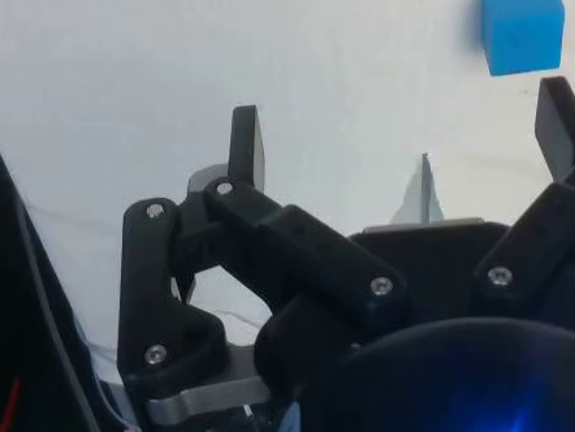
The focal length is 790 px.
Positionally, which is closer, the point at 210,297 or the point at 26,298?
the point at 210,297

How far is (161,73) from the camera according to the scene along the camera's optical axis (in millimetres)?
643

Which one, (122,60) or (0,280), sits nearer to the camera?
(122,60)

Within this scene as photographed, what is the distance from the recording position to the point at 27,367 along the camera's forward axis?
4.021ft

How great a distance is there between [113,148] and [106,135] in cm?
1.6

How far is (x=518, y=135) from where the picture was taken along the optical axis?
2.218 ft

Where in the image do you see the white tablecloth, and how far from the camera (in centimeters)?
(210, 11), 60.1 centimeters

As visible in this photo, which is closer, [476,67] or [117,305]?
[476,67]

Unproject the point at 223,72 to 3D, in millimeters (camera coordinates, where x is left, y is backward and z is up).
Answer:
(52, -640, 116)

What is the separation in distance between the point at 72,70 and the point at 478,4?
322 millimetres

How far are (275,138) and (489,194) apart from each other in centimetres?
20.6

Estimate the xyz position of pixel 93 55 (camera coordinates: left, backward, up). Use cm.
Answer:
(15.4, -63.3, 12.7)

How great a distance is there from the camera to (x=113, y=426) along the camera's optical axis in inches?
44.56

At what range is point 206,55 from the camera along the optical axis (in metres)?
0.629

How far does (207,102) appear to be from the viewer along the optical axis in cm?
66.2

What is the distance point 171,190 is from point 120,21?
0.180 m

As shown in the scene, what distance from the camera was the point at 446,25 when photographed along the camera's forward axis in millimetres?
602

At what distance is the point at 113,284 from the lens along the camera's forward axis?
33.15 inches

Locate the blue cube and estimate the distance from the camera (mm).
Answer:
(523,21), 540 mm
